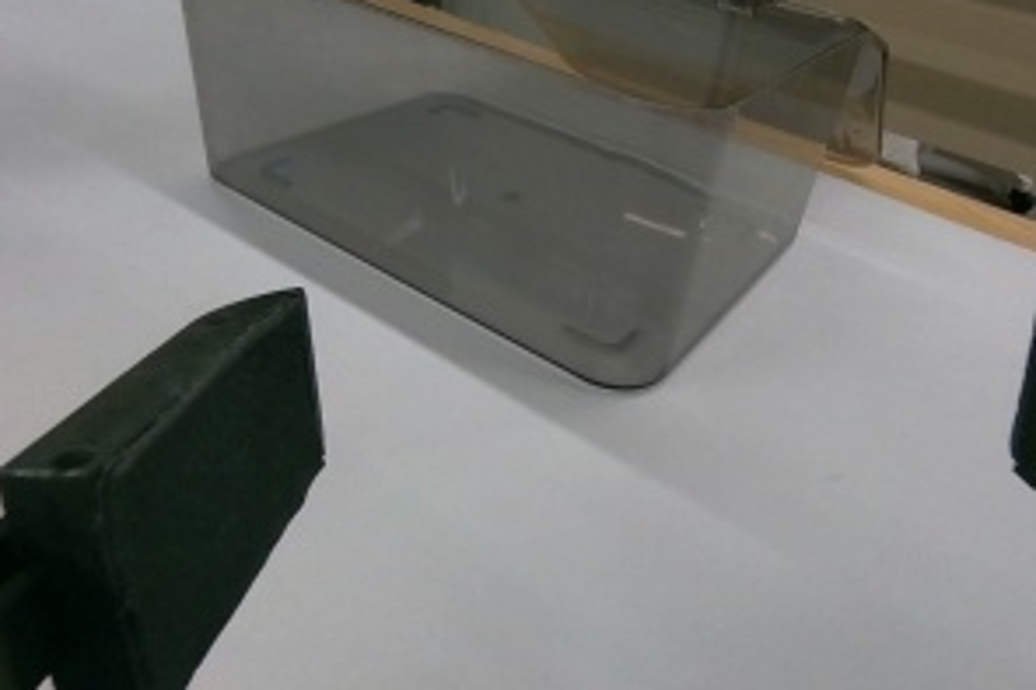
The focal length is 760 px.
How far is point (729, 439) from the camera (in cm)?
23.5
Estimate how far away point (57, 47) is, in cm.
42.1
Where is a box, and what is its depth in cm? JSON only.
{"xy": [533, 113], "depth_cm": 21.4}
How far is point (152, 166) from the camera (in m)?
0.325
